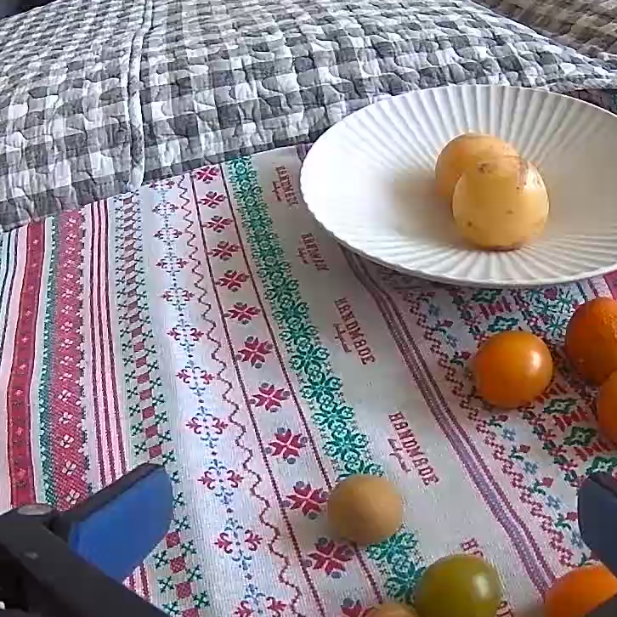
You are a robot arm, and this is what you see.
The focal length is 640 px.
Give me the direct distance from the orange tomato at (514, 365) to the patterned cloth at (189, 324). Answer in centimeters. approx. 16.5 cm
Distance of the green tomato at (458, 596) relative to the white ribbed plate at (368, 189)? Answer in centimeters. approx. 24.2 cm
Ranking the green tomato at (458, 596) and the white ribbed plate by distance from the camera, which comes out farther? the white ribbed plate
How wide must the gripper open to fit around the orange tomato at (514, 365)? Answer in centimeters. approx. 3.5 cm
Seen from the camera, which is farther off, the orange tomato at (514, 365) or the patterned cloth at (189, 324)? the patterned cloth
